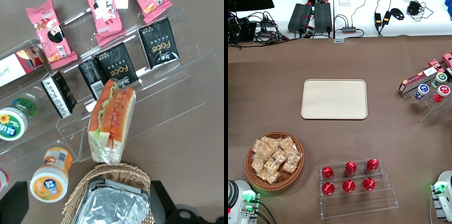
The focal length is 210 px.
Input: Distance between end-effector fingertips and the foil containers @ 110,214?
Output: The gap from the gripper tips to the foil containers @ 110,214 is around 438 mm.
